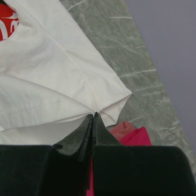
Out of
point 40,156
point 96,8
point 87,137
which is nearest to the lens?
point 40,156

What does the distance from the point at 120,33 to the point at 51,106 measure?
0.31 m

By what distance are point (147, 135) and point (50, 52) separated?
26.8cm

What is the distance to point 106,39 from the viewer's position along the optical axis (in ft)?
1.26

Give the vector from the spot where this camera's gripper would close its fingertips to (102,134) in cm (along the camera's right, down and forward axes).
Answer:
(0.7, 0.4, -5.6)

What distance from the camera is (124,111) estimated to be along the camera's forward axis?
0.39 metres

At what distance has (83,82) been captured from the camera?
0.36 meters

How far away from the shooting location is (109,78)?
375 millimetres

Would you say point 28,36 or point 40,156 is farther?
point 28,36

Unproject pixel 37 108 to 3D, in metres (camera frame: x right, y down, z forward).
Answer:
(-0.064, 0.011, 0.168)

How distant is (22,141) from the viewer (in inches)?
10.63

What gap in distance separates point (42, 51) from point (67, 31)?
0.235ft

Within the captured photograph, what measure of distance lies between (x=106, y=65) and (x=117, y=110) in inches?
4.24

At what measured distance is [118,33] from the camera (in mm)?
397

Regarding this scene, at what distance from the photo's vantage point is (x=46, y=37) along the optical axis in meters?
0.33

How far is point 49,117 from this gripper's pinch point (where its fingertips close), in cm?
4.6

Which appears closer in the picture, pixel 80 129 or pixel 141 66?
pixel 80 129

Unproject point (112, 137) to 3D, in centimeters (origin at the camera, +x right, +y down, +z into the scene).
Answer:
(0.8, 2.2, 9.0)

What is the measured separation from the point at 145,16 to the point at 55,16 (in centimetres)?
21.2

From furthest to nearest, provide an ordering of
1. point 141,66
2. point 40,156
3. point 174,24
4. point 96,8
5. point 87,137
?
point 141,66, point 96,8, point 174,24, point 87,137, point 40,156

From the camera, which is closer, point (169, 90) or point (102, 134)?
point (102, 134)

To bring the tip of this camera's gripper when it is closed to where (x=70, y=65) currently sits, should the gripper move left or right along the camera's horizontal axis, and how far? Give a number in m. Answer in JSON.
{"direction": "left", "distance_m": 0.055}

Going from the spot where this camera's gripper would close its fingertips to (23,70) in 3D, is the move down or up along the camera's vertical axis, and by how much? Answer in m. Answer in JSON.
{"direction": "up", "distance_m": 0.072}

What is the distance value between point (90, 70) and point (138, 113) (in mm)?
163

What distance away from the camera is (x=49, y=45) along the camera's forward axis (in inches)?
13.01

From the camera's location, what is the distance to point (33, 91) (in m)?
0.17

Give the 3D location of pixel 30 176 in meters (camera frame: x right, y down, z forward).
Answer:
(-0.013, 0.015, 0.030)
